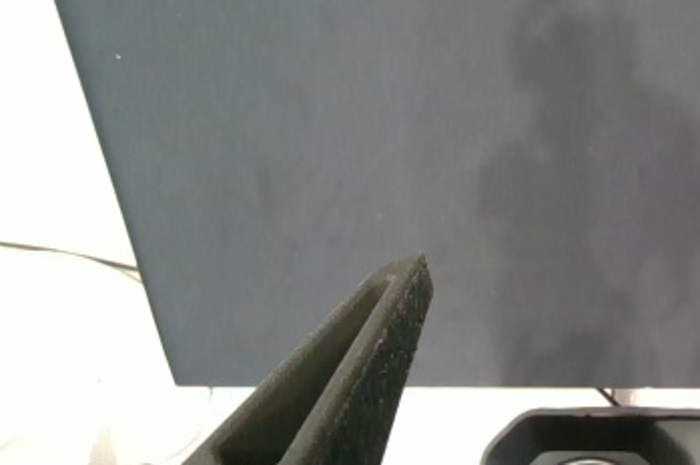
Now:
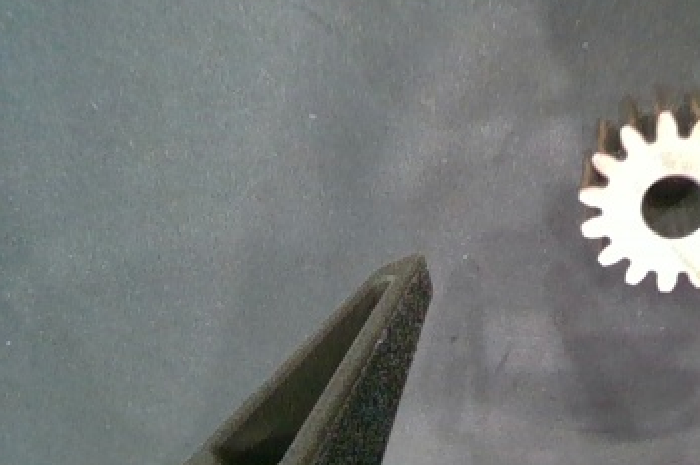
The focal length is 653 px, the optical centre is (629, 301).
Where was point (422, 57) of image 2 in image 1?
out of view
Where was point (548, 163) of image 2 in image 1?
out of view
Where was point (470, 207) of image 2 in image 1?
out of view
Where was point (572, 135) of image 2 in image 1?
out of view
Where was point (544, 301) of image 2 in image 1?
out of view
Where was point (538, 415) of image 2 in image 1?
out of view
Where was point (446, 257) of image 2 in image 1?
out of view
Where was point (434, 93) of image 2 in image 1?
out of view
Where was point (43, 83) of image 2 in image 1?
out of view
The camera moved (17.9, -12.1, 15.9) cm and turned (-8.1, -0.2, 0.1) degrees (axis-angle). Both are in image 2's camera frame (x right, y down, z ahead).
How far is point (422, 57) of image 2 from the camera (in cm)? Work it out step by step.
Match in image 1: out of view, so can't triangulate
Depth ~ 14.6 cm
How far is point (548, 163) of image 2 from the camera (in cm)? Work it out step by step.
Match in image 1: out of view, so can't triangulate
Depth ~ 16.0 cm
